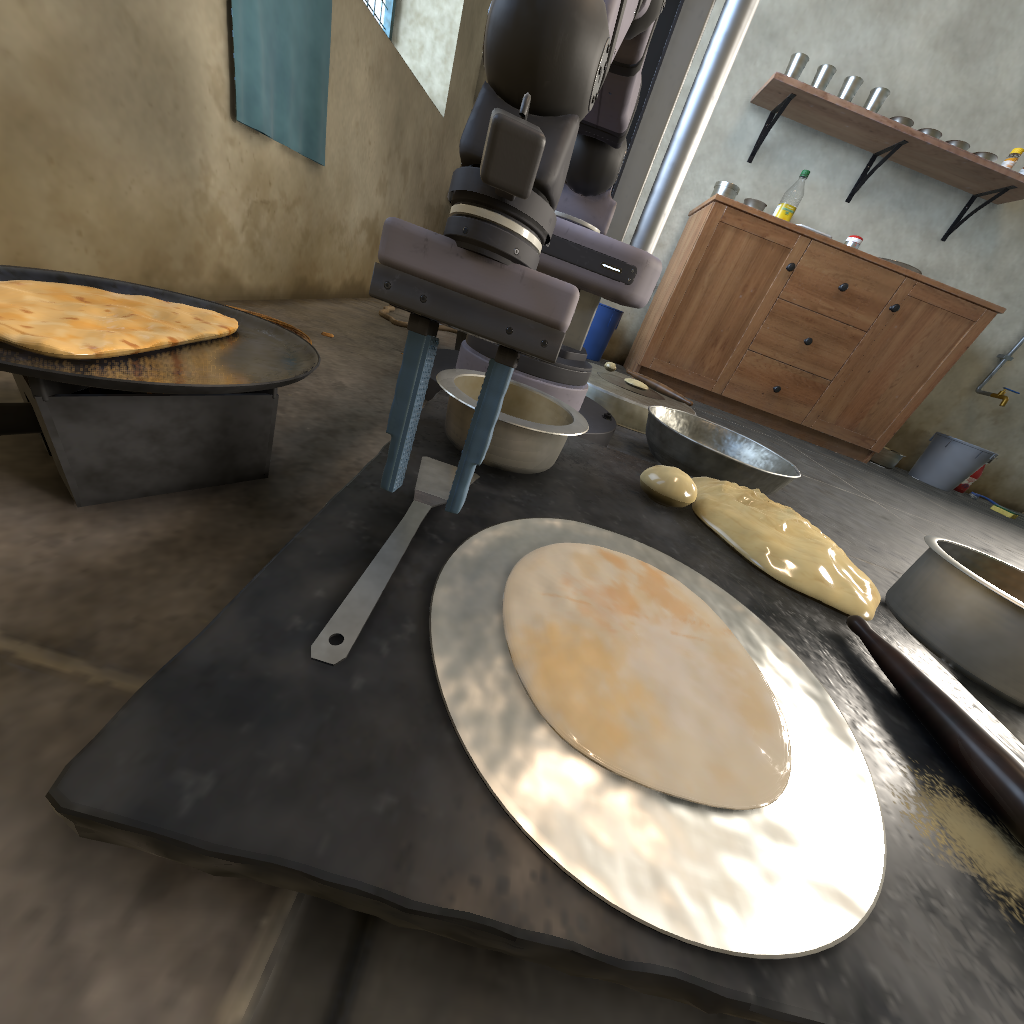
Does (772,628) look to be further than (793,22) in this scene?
No

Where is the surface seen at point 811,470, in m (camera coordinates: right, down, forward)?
(1.101, -0.153, 1.464)

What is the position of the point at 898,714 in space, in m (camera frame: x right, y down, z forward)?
(0.313, 0.164, 0.322)

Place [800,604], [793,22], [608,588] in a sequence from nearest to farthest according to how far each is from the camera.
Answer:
[608,588] → [800,604] → [793,22]

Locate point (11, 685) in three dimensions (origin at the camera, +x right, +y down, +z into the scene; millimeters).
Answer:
(-256, 89, 204)

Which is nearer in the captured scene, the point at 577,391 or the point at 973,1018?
the point at 973,1018

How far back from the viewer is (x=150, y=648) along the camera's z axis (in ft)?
0.786

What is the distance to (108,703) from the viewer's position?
0.210 metres

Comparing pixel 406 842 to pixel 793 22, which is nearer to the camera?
pixel 406 842

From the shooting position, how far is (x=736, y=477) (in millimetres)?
768

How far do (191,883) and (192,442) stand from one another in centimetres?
31.0

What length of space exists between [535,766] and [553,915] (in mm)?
52

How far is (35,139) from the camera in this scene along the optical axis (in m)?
0.529

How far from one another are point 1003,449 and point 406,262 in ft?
12.320

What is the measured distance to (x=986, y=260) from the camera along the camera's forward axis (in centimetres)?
201.2

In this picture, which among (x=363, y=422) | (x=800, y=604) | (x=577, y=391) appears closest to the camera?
(x=800, y=604)

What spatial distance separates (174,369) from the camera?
30.1 centimetres

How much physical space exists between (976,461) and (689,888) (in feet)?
10.367

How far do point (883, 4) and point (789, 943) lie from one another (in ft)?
10.153

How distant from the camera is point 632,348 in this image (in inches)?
92.23

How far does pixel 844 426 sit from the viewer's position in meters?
2.088

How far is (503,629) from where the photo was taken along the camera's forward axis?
0.263 metres

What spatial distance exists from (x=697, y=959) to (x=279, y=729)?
192 mm
